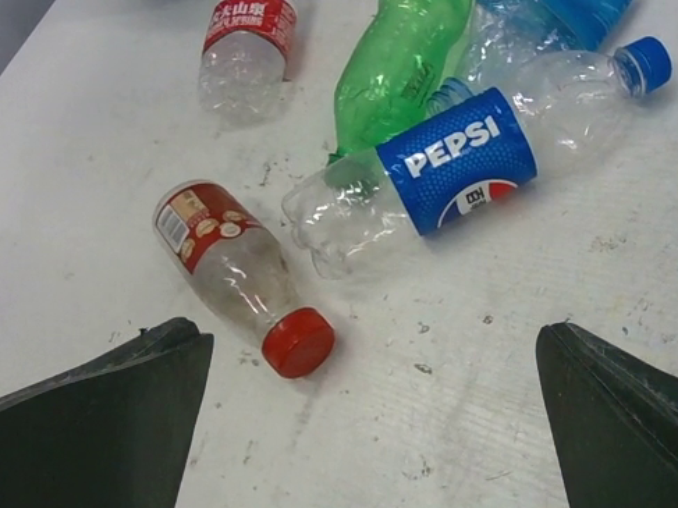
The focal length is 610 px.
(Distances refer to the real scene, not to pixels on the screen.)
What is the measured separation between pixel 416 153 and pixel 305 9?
26.5 cm

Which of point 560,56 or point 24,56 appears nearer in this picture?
point 560,56

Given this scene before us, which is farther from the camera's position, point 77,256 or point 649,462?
point 77,256

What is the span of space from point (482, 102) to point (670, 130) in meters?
0.11

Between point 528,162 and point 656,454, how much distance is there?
26.2cm

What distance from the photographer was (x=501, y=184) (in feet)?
1.09

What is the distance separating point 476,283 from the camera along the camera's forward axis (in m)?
0.34

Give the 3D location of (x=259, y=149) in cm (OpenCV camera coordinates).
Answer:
(-6.0, -8.0, 47.0)

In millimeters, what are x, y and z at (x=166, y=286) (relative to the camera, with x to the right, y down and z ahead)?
(-122, 23, 441)

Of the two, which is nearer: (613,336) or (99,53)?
(613,336)

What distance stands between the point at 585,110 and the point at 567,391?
0.28 meters

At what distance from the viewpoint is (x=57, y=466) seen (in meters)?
0.08

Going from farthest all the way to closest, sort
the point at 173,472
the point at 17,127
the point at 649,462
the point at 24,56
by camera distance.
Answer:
the point at 24,56 > the point at 17,127 > the point at 173,472 > the point at 649,462

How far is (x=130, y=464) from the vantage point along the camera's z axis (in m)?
0.11

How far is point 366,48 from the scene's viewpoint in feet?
1.27

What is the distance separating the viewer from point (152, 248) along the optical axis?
467mm

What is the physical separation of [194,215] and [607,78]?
0.27 m

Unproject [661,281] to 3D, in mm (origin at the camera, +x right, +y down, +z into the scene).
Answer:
(167, 14, 299)

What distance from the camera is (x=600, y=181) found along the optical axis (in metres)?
0.34

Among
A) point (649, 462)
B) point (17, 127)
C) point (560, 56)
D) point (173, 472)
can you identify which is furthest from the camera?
point (17, 127)

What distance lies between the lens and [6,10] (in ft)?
2.39

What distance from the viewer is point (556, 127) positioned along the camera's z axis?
1.176 feet
